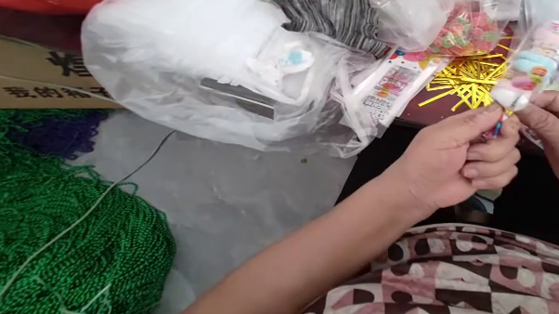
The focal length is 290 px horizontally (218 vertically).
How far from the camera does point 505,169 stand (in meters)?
0.191

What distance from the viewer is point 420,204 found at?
22.7 centimetres

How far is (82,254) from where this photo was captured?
1069 mm

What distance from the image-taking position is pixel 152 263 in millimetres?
1039

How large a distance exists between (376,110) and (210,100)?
187mm

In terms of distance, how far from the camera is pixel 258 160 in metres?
1.013

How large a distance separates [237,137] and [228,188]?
30.19 inches

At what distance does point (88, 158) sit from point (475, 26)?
1.294 meters

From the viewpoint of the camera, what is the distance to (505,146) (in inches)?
7.14

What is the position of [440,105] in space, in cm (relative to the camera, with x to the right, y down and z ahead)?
(16.9, -6.4, 28.7)

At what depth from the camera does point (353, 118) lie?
301 millimetres

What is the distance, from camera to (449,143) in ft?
0.623

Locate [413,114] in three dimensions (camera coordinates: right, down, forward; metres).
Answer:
(0.137, -0.052, 0.296)

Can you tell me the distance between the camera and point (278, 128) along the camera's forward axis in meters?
0.305

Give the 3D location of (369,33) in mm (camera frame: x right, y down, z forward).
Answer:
(88, -177, 290)
